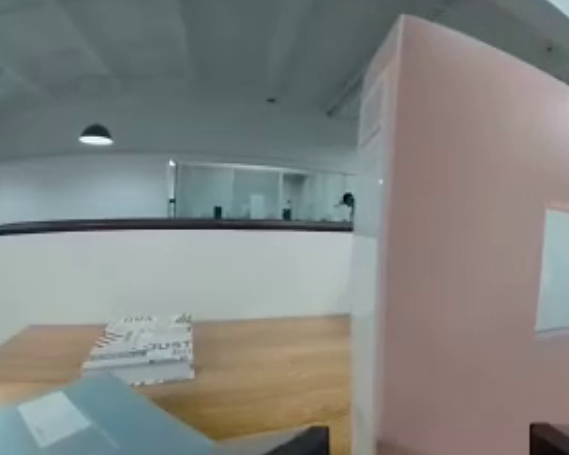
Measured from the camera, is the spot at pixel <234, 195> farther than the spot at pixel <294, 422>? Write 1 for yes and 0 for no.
1
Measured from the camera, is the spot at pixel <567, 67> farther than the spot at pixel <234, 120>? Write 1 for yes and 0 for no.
0
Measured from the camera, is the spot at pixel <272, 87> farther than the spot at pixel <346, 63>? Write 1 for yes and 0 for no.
1
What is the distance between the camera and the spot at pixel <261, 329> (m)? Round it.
0.7
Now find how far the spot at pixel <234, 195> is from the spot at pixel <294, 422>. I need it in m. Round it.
6.0
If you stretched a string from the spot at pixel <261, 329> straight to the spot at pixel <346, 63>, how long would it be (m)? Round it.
4.7
